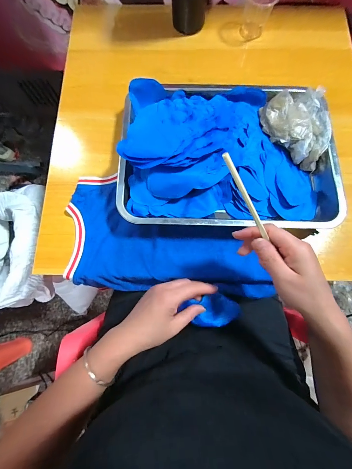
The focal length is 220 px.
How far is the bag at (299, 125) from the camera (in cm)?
39.5
